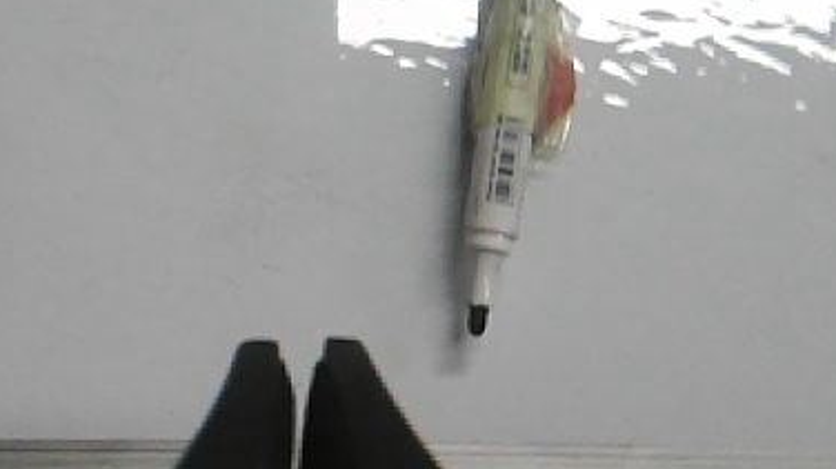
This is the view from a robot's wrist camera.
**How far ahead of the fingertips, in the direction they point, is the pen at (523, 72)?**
18.9 cm

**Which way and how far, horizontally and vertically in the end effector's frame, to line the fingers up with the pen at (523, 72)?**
right 6.5 cm, then down 2.5 cm

